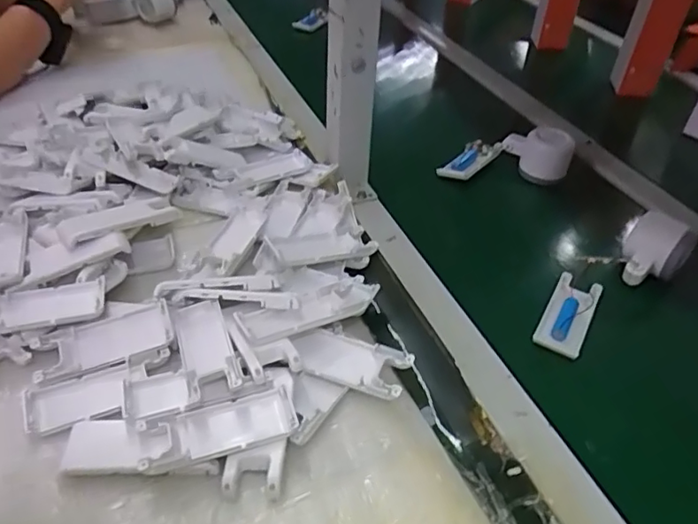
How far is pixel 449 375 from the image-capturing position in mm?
455

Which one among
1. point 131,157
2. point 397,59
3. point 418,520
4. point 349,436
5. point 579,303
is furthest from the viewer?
point 397,59

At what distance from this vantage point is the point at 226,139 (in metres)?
0.681

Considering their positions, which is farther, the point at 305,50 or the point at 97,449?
the point at 305,50

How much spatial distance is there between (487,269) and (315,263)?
14.16 inches

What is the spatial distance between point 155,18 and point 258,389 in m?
0.867

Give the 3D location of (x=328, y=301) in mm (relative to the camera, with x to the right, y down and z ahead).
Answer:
(-17, 33, 468)

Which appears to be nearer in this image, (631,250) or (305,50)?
(631,250)

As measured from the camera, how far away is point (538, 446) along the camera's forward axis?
16.34 inches

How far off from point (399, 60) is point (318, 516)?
1.075 meters

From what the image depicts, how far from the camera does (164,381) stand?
16.58 inches

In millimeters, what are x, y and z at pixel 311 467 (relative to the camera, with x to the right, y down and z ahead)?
(-25, 140, 385)

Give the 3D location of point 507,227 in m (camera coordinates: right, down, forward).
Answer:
(0.216, -0.047, 0.772)

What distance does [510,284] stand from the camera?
813mm

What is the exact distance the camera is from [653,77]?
0.913 meters

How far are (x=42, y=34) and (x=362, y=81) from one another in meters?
0.513

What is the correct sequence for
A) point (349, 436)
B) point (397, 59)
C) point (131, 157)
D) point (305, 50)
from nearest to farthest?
1. point (349, 436)
2. point (131, 157)
3. point (305, 50)
4. point (397, 59)

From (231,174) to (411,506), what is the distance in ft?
1.311

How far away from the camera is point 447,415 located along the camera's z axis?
16.95 inches

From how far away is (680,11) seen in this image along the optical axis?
2.781ft

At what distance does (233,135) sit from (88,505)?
0.446 meters

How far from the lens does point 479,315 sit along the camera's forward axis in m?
0.822
